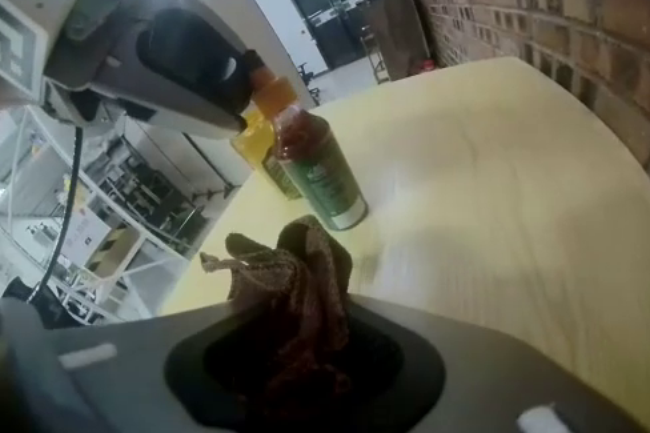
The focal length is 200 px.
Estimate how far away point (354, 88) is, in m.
3.076
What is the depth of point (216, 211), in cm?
229.0
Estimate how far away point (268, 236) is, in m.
0.265
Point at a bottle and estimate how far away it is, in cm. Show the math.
Position in the image: (307, 149)
Edges: (282, 166), (336, 140)
Size in pixels = sqrt((336 - 282)^2 + (166 - 140)^2) = 60 px
True size ≈ 4.8 cm
Depth = focal length * true size / size in pixels = 200 * 4.8 / 60 = 16.0 cm
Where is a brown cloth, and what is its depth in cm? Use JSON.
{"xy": [301, 276], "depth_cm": 9.4}
